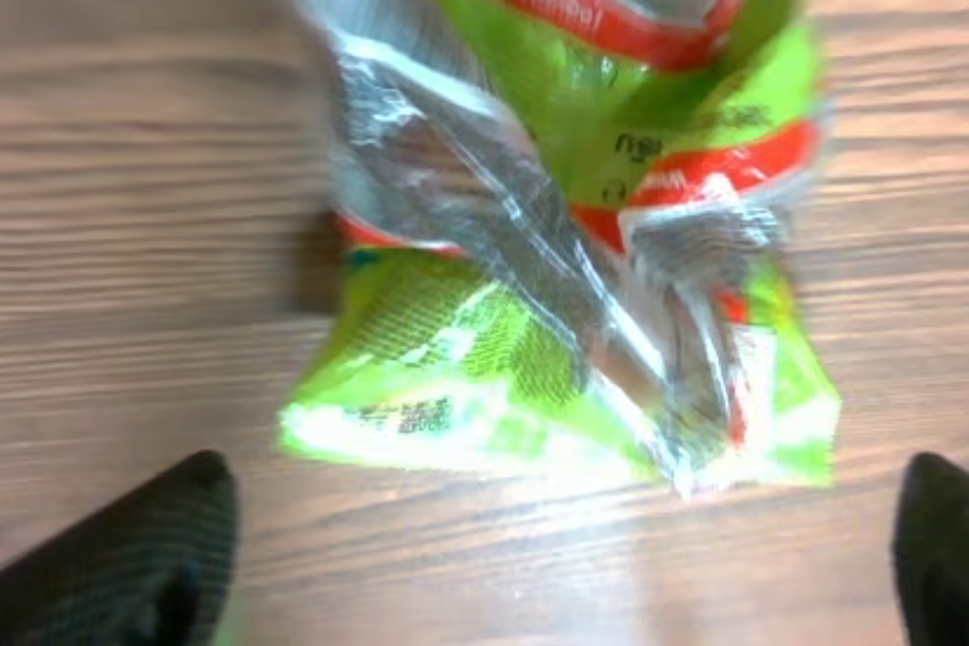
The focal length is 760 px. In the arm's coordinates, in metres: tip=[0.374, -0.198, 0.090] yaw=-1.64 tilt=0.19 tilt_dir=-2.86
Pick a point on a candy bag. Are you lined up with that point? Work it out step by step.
Candy bag: pixel (581, 99)
Where the gripper would land: (533, 258)
Gap right in the image ≈ 0.010 m
Gap up in the image ≈ 0.018 m
Image right, in the arm's axes = (cos(yaw), sin(yaw)) = (cos(-1.64), sin(-1.64)) = (-0.069, -0.998)
Image up, in the arm's axes = (-sin(yaw), cos(yaw)) = (0.998, -0.069)
Move = gap right · image right + gap up · image up = 0.010 · (-0.069, -0.998) + 0.018 · (0.998, -0.069) = (0.017, -0.011) m
Target = tip + move = (0.374, -0.198) + (0.017, -0.011) = (0.391, -0.209) m
Length of the move = √(0.017² + (-0.011)²) = 0.02025 m
Lined up (within 0.02 m)? 0.02025 ≥ 0.02, so no
